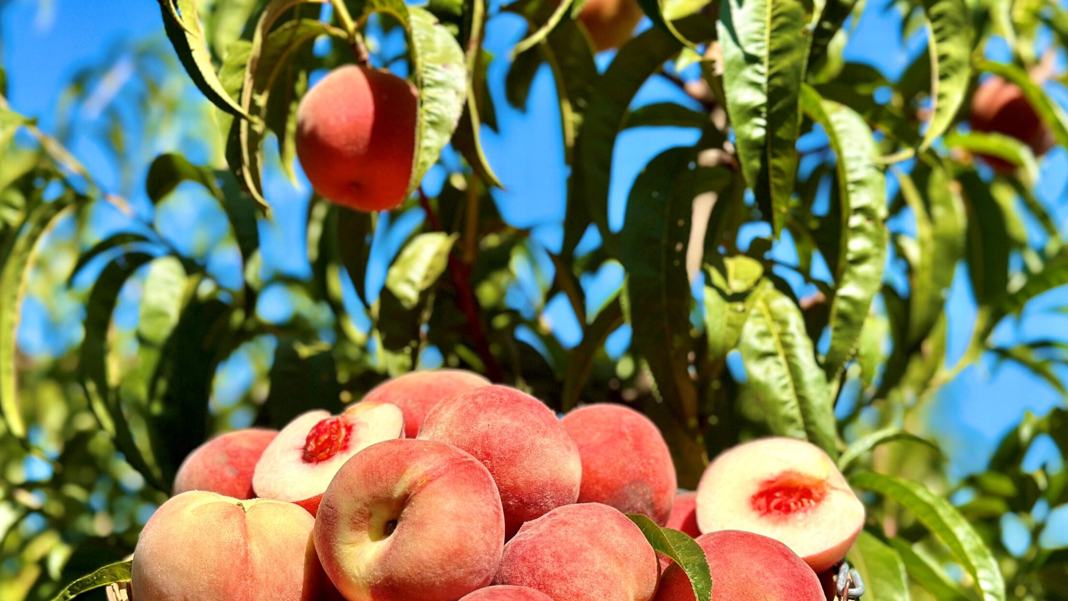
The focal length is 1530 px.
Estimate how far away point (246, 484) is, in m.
0.696
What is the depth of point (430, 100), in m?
0.691
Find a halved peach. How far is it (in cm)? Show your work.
Pixel: (781, 498)
Edges: (704, 472), (862, 525)
Span in pixels = √((862 - 704)² + (525 - 472)²) = 167 px
True span ≈ 7.5 cm
Distance = focal length × true span / span in pixels = 1530 × 7.5 / 167 = 68.7 cm
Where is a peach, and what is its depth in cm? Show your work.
Pixel: (410, 529)
Edges: (325, 571), (495, 487)
Span in pixels = √((495 - 325)² + (571 - 487)²) = 190 px
True span ≈ 7.4 cm
Distance = focal length × true span / span in pixels = 1530 × 7.4 / 190 = 59.6 cm
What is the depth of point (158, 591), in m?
0.600
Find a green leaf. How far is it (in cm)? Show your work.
Pixel: (855, 224)
Edges: (840, 371), (850, 108)
Span in pixels = √((850 - 840)² + (371 - 108)²) = 263 px
True span ≈ 12.4 cm
Distance = focal length × true span / span in pixels = 1530 × 12.4 / 263 = 72.1 cm
